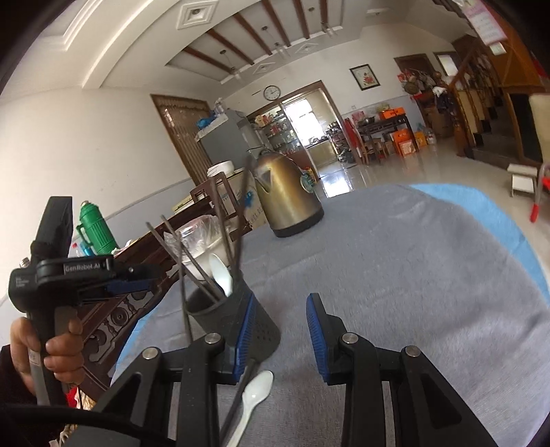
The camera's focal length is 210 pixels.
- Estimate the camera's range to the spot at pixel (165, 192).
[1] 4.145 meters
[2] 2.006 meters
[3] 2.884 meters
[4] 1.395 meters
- 2
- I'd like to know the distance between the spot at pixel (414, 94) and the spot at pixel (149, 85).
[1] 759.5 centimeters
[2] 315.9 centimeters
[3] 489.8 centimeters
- 3
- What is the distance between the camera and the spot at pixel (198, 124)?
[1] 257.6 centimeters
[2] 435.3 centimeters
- 1
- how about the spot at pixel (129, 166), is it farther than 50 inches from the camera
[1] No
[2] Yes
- 2
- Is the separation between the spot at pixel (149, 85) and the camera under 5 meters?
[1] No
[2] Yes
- 2
